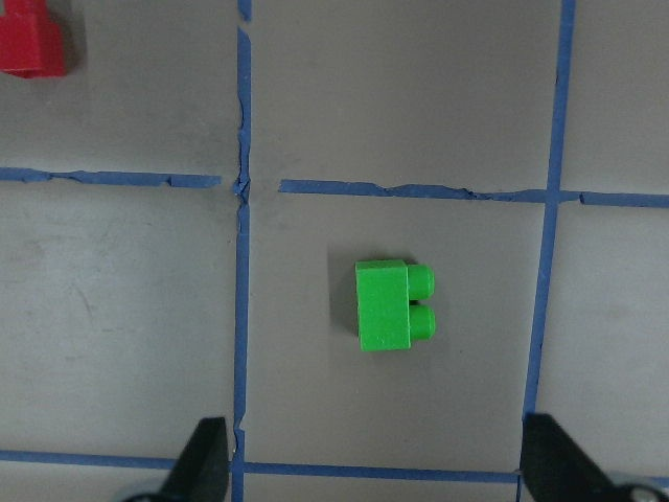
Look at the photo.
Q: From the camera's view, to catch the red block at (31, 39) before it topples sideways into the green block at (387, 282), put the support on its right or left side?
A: right
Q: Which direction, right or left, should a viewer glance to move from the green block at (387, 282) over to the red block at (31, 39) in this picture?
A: left
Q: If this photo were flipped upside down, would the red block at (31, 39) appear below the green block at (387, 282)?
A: yes
